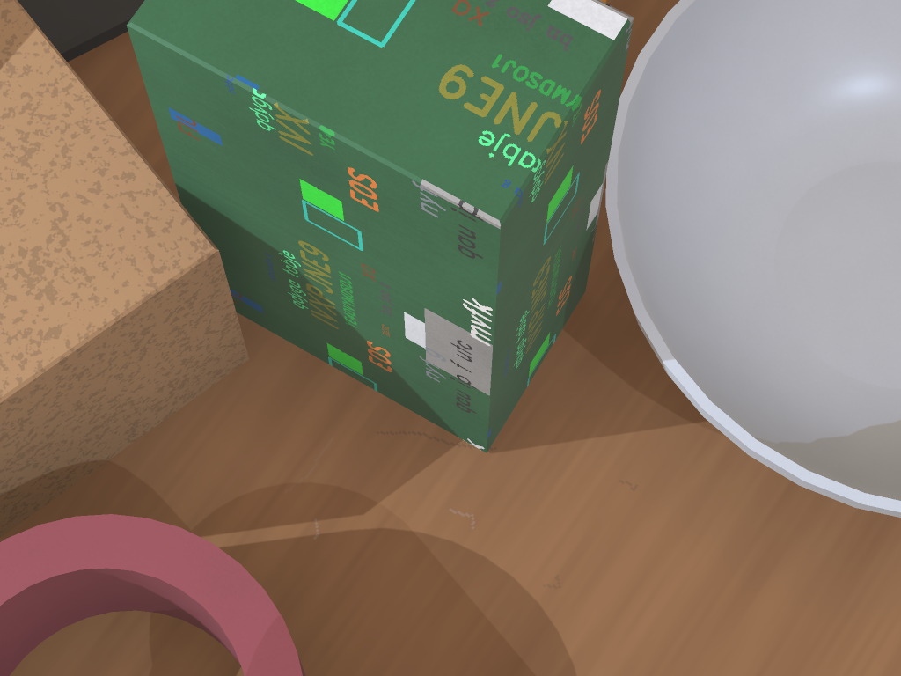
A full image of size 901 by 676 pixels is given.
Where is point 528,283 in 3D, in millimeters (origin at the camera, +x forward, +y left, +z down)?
(470, -19, -13)

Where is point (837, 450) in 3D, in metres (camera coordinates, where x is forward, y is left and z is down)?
(0.535, -0.106, 0.031)

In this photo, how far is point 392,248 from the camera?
44.9 centimetres

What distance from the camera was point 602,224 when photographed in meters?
0.576

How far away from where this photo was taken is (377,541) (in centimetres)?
54.2

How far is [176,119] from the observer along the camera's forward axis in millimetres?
453

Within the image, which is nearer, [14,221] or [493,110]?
[493,110]

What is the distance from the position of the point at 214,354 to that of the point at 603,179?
12.2 cm

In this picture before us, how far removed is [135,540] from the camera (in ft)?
1.617

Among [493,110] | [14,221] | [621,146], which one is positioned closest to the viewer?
[493,110]

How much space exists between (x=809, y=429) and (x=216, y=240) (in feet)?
0.560

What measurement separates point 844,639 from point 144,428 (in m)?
0.202

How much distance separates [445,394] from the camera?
524 millimetres

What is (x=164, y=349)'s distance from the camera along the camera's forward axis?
513 mm

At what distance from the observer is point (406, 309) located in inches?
18.93

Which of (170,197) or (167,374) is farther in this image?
(167,374)

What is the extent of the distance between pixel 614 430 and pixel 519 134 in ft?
0.535
